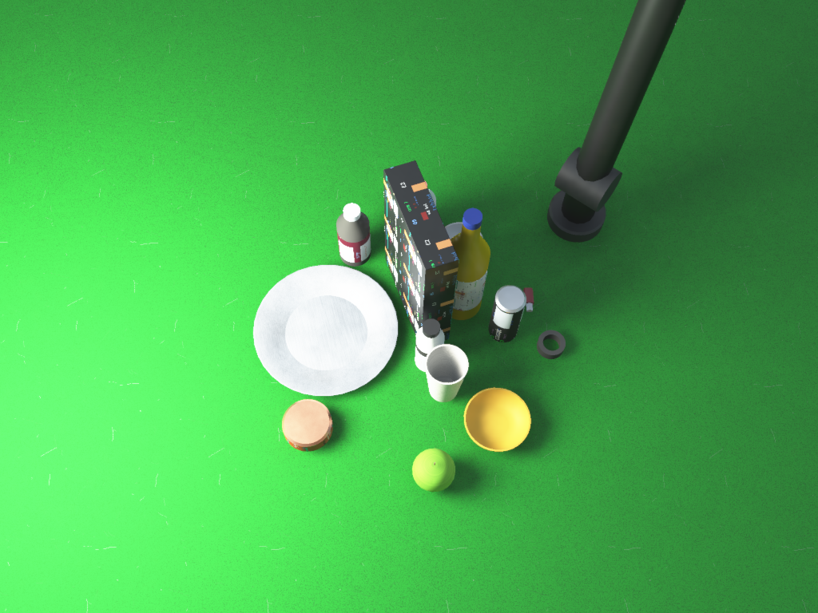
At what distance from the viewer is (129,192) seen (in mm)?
1773

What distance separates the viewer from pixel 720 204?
5.833 feet

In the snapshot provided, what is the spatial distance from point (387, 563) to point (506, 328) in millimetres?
446

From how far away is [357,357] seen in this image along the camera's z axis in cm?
162.2

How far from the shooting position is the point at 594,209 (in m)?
1.622

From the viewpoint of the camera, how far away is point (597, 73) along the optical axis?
1.918 meters

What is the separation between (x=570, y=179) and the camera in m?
1.608

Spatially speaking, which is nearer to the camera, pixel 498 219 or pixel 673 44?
pixel 498 219

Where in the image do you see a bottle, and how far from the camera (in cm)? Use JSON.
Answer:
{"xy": [470, 266], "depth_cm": 148.5}

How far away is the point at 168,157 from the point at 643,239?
3.117 feet

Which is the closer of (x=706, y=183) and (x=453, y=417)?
(x=453, y=417)

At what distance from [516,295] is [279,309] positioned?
0.436 metres

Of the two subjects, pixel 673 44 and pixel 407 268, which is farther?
pixel 673 44

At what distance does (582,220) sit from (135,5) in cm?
109.0

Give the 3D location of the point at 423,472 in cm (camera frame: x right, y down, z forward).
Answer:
(2.4, 27.0, 147.3)

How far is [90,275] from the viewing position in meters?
1.691

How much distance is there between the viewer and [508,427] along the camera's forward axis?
5.144ft

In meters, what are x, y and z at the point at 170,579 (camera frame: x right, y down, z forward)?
(-0.383, 0.440, 1.453)
